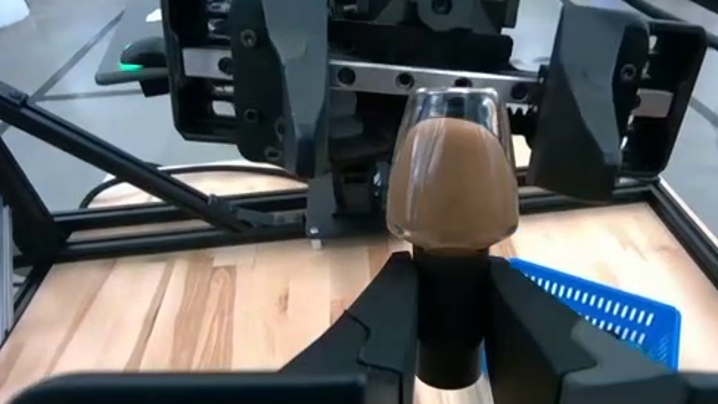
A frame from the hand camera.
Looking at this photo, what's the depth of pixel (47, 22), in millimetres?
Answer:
The depth is 3762 millimetres.
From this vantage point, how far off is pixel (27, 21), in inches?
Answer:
150.1 inches from the camera.
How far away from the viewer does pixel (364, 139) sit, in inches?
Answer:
The camera is 7.1 inches from pixel (364, 139).
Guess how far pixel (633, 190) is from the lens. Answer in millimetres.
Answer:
Depth: 561 millimetres.
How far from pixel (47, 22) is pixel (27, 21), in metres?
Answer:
Roughly 0.186 metres in a straight line.
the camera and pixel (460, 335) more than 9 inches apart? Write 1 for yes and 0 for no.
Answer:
0
